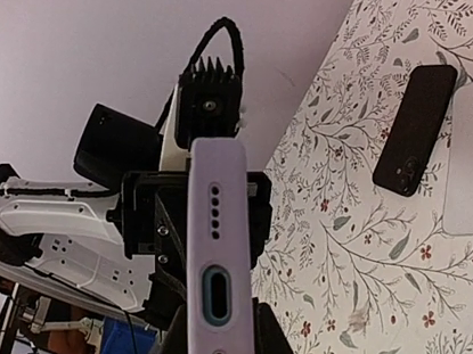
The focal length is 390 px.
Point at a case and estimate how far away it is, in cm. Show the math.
Location: (219, 272)
Edge pixels: (187, 268), (250, 266)
Size in pixels = √((250 - 187)² + (268 - 266)²) = 63 px
Real size ≈ 1.2 cm
Distance from the camera = focal length · real size / size in pixels = 390 · 1.2 / 63 = 7.4 cm
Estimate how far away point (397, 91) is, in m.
0.441
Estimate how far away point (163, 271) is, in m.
0.231
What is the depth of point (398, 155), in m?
0.386
